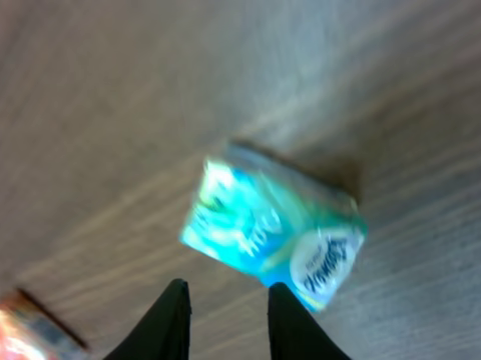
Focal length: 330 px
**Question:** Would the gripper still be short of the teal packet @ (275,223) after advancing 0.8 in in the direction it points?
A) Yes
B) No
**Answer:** A) Yes

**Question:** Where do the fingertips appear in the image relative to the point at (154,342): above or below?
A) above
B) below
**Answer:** A) above

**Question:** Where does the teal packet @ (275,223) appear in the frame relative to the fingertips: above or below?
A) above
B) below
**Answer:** A) above

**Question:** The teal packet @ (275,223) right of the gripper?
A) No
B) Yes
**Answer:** B) Yes

